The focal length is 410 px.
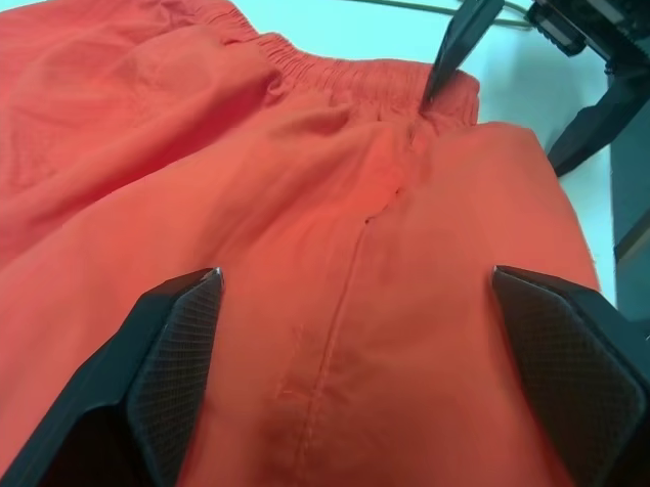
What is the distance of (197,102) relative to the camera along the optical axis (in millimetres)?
154

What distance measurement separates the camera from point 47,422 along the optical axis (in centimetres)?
5.4

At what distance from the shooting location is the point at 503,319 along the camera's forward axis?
0.094m

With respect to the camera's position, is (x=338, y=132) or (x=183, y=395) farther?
(x=338, y=132)

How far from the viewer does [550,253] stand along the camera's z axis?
10.8 centimetres

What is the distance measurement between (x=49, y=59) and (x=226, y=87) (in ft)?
0.253

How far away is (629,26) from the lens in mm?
161

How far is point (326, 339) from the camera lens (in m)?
0.094

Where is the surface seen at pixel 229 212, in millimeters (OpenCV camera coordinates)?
(-26, -9, 111)

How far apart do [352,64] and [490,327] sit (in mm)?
148

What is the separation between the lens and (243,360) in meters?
0.092

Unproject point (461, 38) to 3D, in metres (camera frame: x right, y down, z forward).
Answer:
(0.060, -0.091, 0.177)

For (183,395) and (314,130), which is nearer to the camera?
(183,395)

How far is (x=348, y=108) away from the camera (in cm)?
16.1

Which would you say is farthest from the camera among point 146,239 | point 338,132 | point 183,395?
point 338,132

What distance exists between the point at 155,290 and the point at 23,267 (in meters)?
0.052

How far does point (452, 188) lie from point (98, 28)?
0.586ft

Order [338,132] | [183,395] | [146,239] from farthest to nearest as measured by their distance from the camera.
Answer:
[338,132]
[146,239]
[183,395]

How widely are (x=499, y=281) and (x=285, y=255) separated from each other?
5.4cm

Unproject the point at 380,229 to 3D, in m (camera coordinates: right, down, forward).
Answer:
(0.015, -0.004, 0.112)

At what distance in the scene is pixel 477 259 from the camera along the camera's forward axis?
0.103 metres

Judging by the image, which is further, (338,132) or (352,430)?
(338,132)
